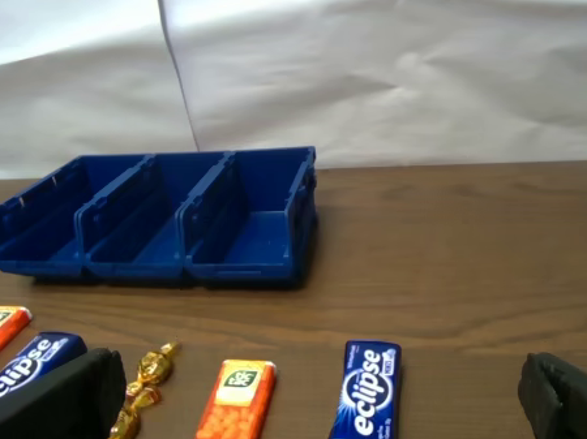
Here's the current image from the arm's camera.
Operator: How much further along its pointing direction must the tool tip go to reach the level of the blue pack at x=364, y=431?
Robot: 3.3 in.
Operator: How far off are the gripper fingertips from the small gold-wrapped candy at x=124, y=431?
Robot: 1.8 in.
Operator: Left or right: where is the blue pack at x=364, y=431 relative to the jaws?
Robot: Right.
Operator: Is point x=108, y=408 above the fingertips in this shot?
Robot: No.
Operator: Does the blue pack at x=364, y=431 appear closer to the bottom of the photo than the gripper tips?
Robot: Yes.
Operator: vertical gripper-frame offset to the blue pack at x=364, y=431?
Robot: Down: 5.7 in.
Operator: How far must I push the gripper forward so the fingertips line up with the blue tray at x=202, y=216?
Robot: 11.1 in.
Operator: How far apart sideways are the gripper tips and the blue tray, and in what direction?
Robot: Left: 4.8 in.
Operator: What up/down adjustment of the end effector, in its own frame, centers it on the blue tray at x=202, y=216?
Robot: Down: 4.4 in.
